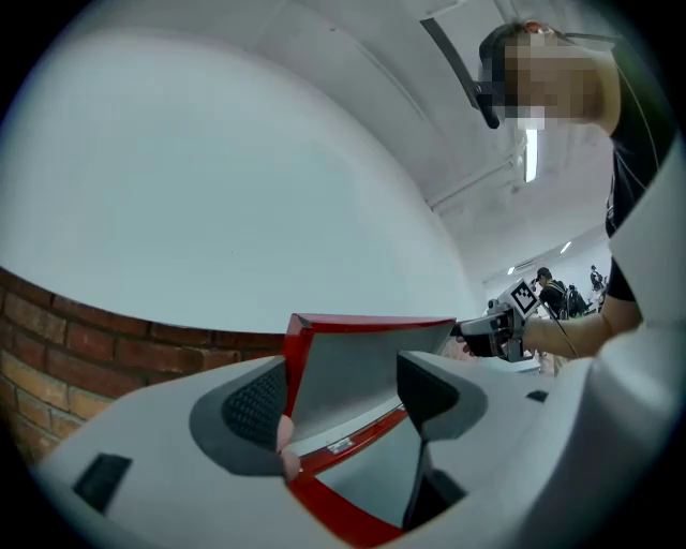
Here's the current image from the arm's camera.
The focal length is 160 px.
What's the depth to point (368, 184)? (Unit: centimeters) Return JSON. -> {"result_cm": 62.2}
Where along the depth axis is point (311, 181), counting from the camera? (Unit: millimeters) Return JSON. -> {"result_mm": 368}
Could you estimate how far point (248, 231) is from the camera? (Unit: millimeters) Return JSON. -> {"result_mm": 221}
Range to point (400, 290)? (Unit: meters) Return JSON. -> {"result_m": 0.482}
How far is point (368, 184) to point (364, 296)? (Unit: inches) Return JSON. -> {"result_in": 19.9}
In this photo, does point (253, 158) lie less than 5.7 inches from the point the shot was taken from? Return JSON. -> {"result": false}
